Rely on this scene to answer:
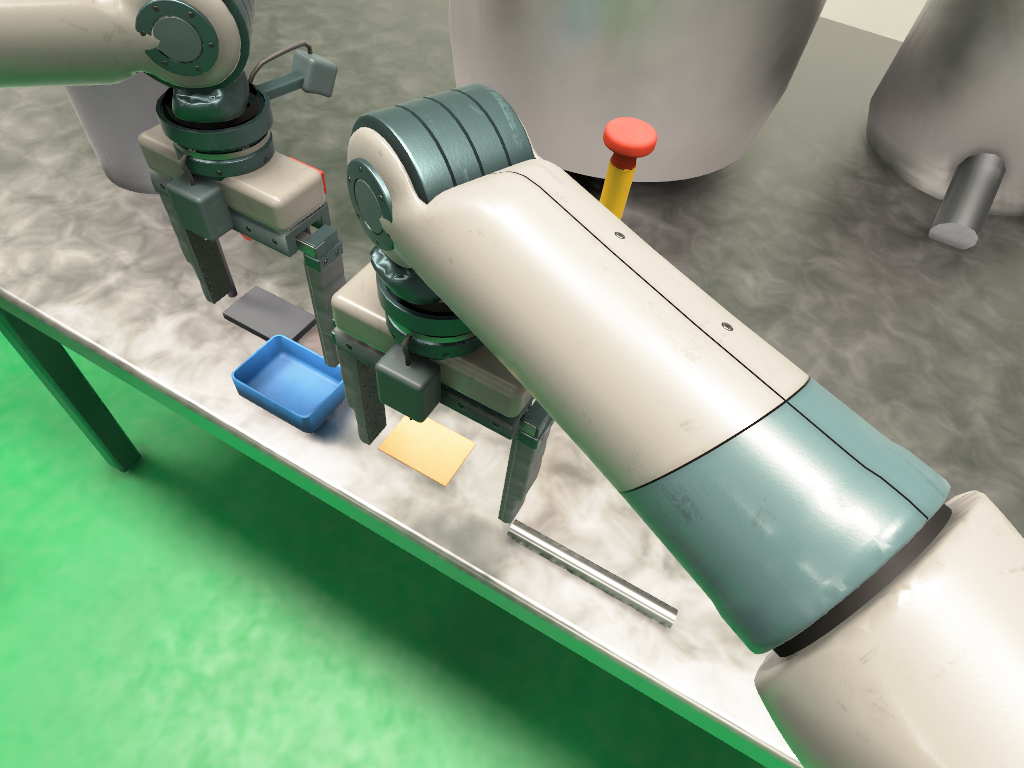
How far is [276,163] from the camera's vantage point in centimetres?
43.3

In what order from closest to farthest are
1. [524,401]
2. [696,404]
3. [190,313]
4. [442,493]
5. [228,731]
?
[696,404] < [524,401] < [442,493] < [190,313] < [228,731]

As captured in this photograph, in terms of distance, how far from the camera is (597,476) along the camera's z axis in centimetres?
70.3

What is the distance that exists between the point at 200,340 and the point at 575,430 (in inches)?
26.82

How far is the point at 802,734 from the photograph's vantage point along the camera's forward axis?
0.169 m

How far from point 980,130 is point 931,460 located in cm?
61.0

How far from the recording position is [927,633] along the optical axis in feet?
0.487

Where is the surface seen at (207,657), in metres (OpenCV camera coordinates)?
(-0.645, 0.579, 1.323)

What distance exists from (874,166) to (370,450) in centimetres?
107.3

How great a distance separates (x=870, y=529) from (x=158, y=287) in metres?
0.866

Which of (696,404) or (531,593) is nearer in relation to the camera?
(696,404)

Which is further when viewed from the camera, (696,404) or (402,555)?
(402,555)

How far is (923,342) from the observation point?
0.889m

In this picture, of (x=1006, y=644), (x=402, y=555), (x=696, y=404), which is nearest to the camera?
(x=1006, y=644)

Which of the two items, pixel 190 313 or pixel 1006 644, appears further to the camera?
pixel 190 313

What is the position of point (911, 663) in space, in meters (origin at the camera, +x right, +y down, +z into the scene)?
(0.095, 0.066, 0.148)

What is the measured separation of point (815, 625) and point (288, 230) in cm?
39.5

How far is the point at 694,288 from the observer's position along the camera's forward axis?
0.713ft

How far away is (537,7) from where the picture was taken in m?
0.807

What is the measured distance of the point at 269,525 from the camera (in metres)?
1.511

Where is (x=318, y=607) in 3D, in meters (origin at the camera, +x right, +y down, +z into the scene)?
(-0.436, 0.504, 1.407)

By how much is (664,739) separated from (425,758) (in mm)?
498

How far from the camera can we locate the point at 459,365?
34.5 cm
